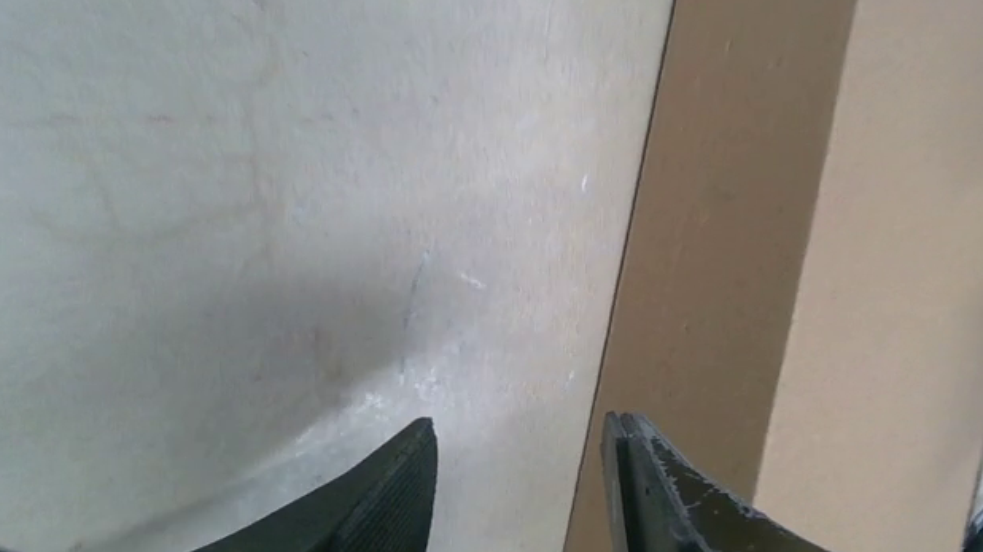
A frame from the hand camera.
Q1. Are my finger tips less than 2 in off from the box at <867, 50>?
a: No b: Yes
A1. a

